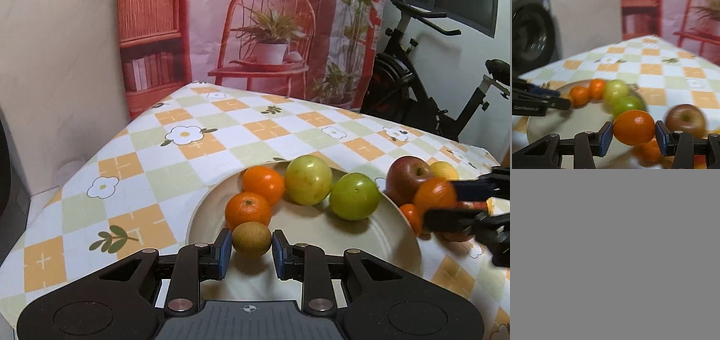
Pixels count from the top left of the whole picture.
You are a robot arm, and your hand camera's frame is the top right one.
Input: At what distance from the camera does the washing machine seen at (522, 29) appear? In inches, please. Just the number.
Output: 40.2
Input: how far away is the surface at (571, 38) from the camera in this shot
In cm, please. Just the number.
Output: 127.6
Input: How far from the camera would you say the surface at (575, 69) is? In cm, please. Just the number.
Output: 42.7
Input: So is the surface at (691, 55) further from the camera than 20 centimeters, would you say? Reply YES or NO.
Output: YES.
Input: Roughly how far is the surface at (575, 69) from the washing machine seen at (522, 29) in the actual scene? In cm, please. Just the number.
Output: 90.5
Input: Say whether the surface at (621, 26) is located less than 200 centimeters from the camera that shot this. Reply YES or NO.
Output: YES.
